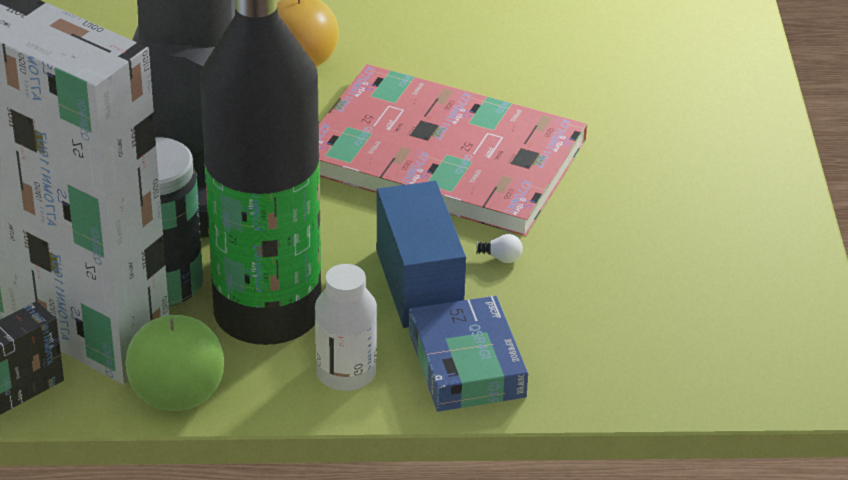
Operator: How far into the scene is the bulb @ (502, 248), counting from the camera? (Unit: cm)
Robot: 180 centimeters
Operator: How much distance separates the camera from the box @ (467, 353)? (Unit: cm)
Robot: 169 centimeters
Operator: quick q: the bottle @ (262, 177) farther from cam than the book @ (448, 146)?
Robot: no
